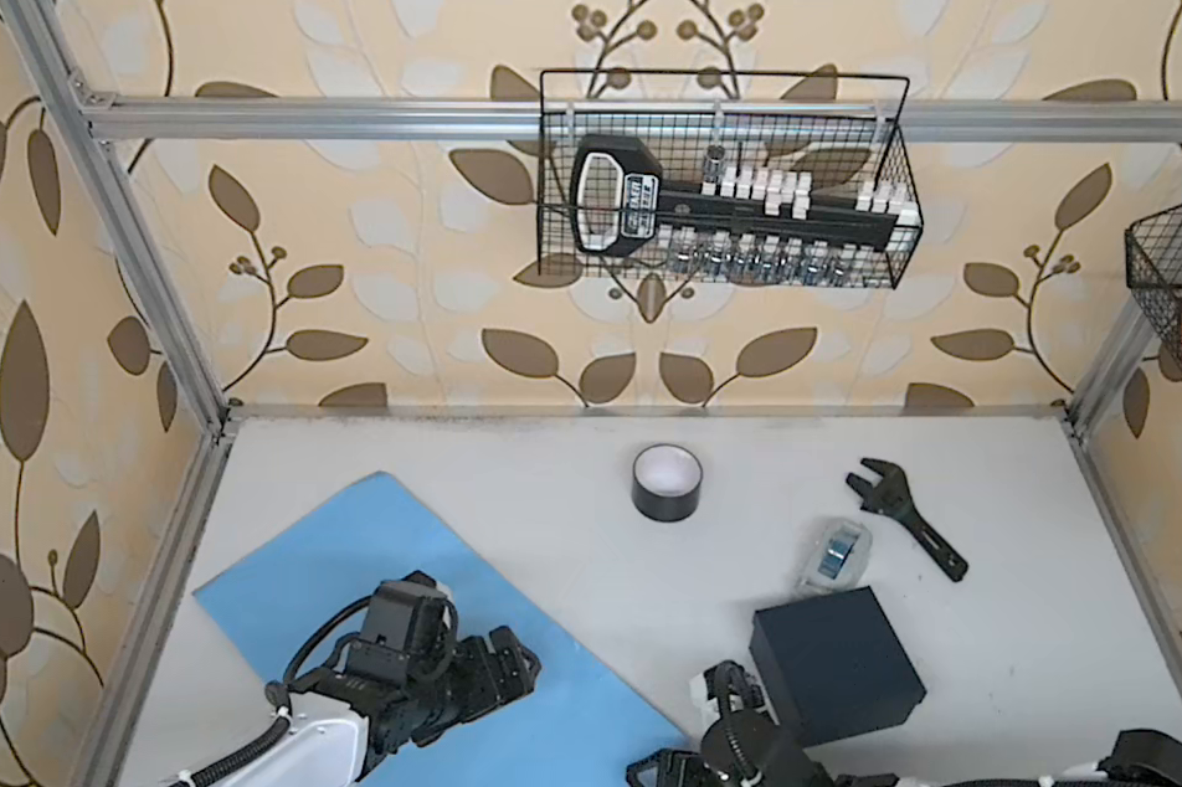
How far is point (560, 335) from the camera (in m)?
1.169
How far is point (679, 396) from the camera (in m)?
1.254
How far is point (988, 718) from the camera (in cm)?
95.2
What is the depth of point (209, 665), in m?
1.006
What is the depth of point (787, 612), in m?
0.945
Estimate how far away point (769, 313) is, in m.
1.142
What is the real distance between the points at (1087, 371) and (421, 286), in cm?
86.6
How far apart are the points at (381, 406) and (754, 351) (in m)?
0.514
